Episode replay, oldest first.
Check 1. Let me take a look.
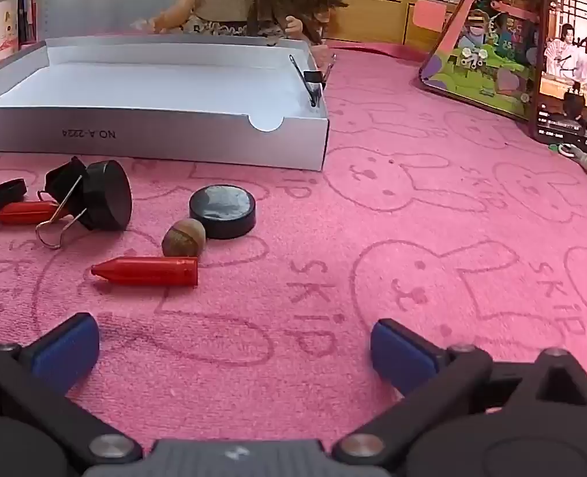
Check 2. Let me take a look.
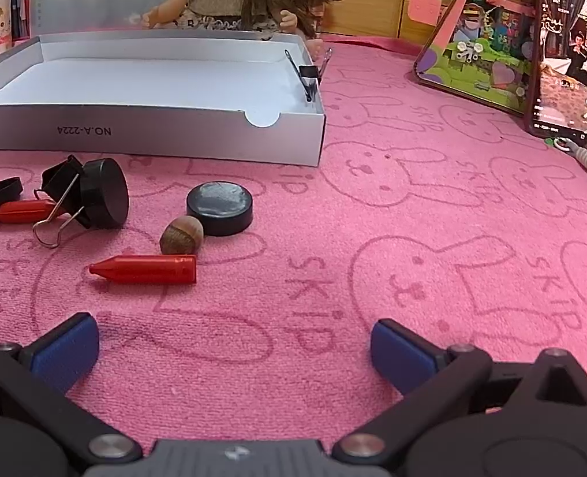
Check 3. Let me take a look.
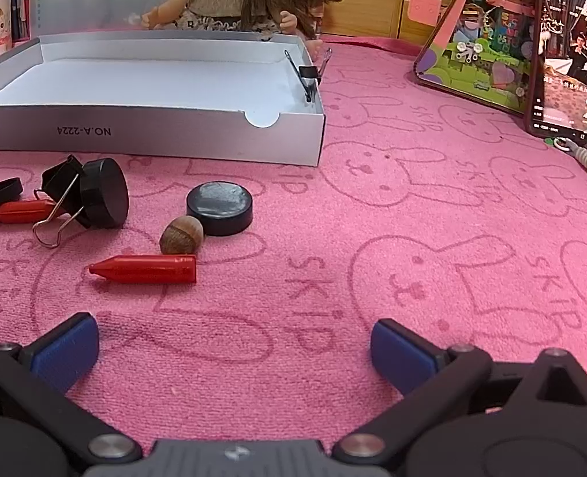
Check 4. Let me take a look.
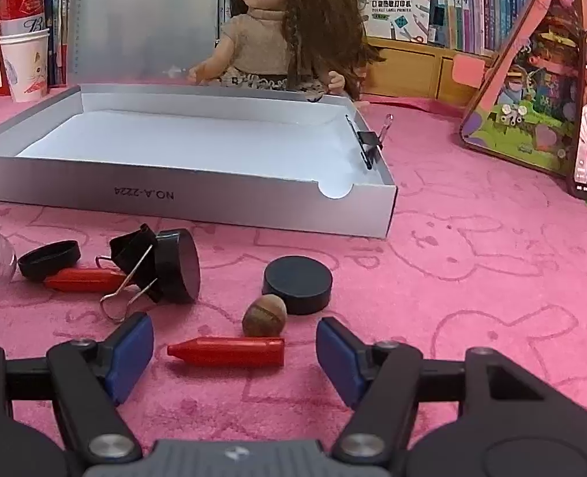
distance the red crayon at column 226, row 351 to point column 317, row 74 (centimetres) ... 39.3
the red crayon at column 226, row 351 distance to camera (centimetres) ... 16.3
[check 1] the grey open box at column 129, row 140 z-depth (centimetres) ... 24.9
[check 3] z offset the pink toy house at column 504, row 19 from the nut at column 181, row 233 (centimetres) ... 19.2
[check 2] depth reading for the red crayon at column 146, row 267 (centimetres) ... 17.1
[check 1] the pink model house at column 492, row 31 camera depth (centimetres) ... 38.7
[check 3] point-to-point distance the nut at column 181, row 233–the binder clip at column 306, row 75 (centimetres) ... 18.7
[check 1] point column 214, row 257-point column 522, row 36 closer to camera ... point column 214, row 257
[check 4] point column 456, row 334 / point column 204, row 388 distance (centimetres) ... 12.1
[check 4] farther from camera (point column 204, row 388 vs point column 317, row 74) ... point column 317, row 74
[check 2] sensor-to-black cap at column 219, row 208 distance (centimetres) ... 20.7
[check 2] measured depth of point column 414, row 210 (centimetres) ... 24.5
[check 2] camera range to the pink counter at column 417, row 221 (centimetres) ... 23.7
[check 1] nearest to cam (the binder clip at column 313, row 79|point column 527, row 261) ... point column 527, row 261
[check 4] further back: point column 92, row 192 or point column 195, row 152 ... point column 195, row 152
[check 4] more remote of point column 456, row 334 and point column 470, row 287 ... point column 470, row 287
